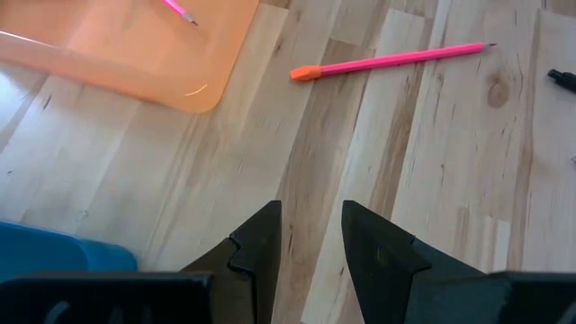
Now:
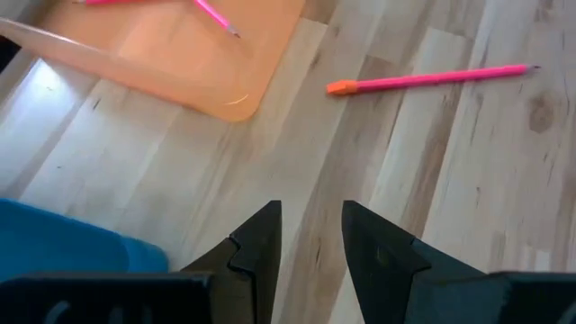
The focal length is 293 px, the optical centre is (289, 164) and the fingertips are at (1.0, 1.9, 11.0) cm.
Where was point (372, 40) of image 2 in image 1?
[334, 22]
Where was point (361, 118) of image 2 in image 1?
[326, 103]
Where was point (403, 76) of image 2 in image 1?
[366, 58]
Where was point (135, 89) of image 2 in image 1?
[89, 84]
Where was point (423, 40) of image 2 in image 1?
[384, 21]
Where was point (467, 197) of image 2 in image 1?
[432, 175]
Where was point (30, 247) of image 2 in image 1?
out of view
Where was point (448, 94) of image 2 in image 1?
[411, 75]
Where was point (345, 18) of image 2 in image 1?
[305, 2]
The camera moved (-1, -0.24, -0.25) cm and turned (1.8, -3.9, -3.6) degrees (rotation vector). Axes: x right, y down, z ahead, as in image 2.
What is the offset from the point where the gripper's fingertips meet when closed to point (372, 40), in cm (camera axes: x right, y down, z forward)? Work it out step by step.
Match in image 1: (334, 22)
Lens distortion: small
Without the rotation = (334, 22) rotated by (-1.8, 3.9, 3.6) degrees = (362, 35)
Disparity in x = 362 - 372 = -10 px
Pixels from centre = 362 - 289 = 73 px
Depth = (focal length * move right - pixels from centre * move ahead) / disparity = (293 * (-1) - 73 * (-0.25)) / (-10) = (-293 - (-18.25)) / (-10) = -274.75 / (-10) = 27.5 cm
Right of the camera ≈ 7.8 cm
Down from the camera ≈ -11.8 cm
Offset = (right, down, depth) - fingertips = (7.8, -11.8, 27.5) - (1.0, 1.9, 11.0) = (6.8, -13.7, 16.5) cm
Would the fingertips close on that exact spot? no
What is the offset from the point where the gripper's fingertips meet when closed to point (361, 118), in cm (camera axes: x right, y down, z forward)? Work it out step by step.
Match in image 1: (326, 103)
Lens distortion: small
Without the rotation = (326, 103) rotated by (-1.8, 3.9, 3.6) degrees = (350, 115)
Disparity in x = 350 - 361 = -11 px
Pixels from centre = 350 - 289 = 61 px
Depth = (focal length * move right - pixels from centre * move ahead) / disparity = (293 * (-1) - 61 * (-0.25)) / (-11) = (-293 - (-15.25)) / (-11) = -277.75 / (-11) = 25.2 cm
Right of the camera = (x - centre x) * depth / focal length = (361 - 289) * 25.2 / 293 = 6.2 cm
Down from the camera = (y - centre y) * depth / focal length = (118 - 164) * 25.2 / 293 = -4.0 cm
Offset = (right, down, depth) - fingertips = (6.2, -4.0, 25.2) - (1.0, 1.9, 11.0) = (5.2, -5.9, 14.2) cm
Would the fingertips close on that exact spot? no
